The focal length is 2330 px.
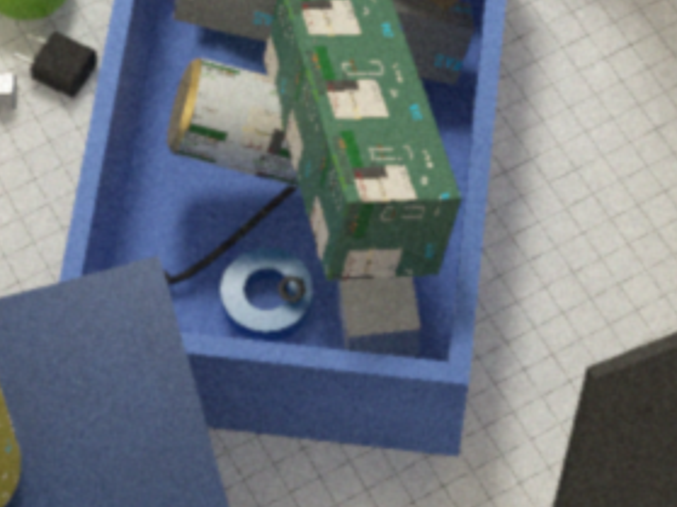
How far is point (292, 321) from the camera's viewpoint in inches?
60.96

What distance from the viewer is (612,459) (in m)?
1.21

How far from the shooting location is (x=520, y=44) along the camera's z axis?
167.0 centimetres

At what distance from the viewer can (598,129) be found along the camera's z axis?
5.378 feet

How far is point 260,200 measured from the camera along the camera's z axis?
161.0 centimetres
